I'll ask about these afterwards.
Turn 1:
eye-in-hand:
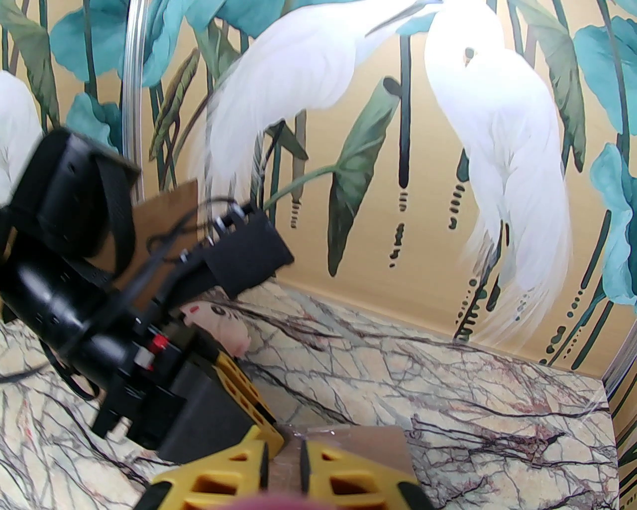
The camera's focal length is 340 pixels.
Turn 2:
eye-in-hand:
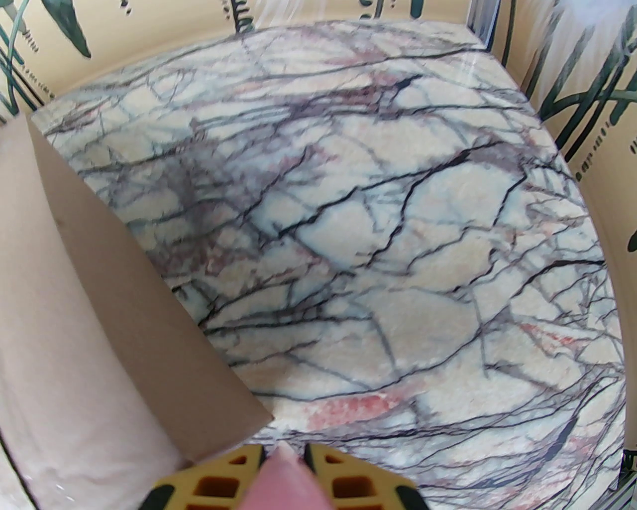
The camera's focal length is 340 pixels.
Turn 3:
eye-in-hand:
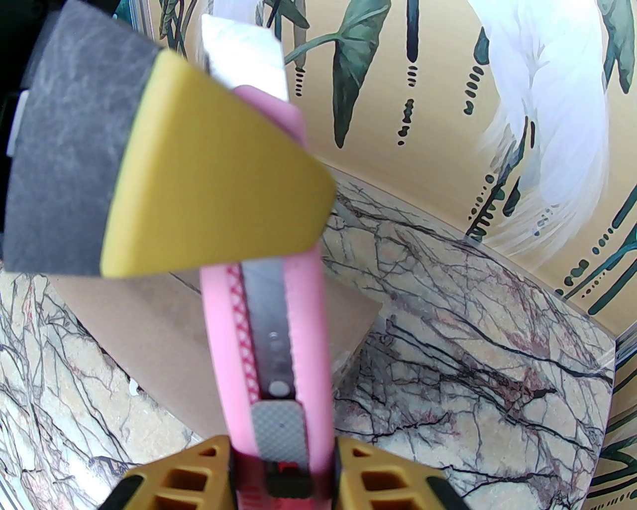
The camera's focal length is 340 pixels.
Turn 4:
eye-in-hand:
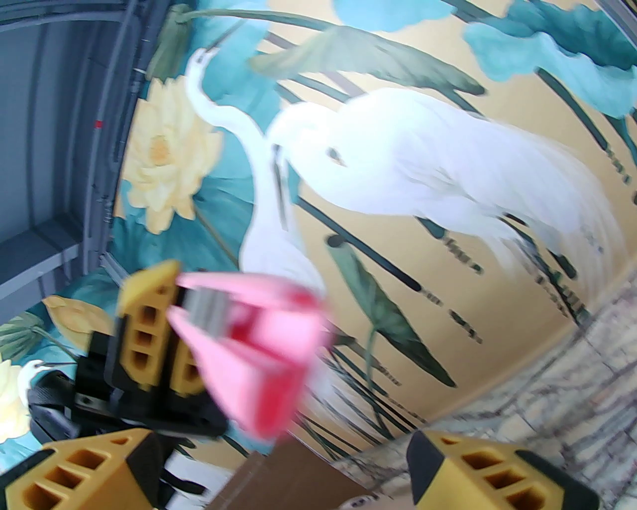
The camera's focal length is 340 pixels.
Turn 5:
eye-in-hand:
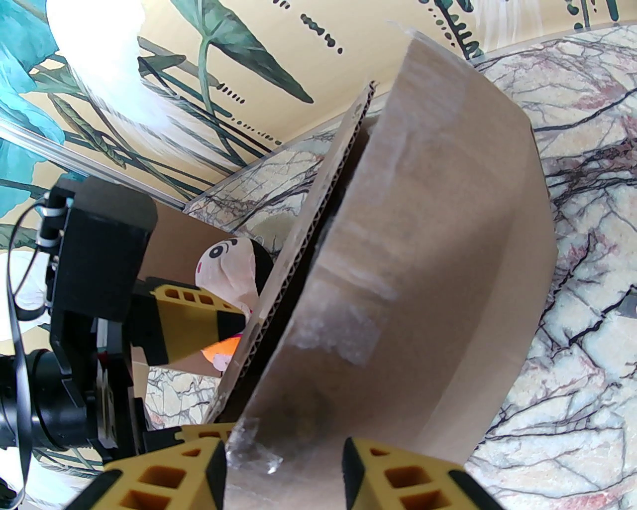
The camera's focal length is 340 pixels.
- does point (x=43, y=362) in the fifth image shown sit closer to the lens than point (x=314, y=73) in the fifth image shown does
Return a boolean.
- True
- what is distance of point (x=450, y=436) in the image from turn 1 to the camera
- Around 0.339 m.
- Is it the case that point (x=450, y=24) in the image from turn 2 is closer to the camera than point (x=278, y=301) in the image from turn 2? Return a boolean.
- False
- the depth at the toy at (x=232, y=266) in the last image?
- 0.410 m from the camera.
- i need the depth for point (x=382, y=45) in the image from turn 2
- That's 0.359 m.
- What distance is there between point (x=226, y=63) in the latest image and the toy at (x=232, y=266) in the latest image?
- That's roughly 0.304 m.
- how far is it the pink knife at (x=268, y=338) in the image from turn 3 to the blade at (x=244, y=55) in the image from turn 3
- Roughly 0.067 m.
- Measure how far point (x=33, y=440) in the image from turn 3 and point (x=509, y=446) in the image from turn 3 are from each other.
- Best guess: 0.575 m.
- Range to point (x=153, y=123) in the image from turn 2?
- I'd estimate 0.349 m.
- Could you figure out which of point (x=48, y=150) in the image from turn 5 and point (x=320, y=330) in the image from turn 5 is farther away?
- Farther: point (x=48, y=150) in the image from turn 5
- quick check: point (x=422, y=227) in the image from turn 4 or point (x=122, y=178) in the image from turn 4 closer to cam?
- Point (x=422, y=227) in the image from turn 4 is the nearer one.
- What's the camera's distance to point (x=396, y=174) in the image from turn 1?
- The depth is 0.491 m.
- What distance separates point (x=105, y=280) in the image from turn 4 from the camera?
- I'd estimate 0.945 m.
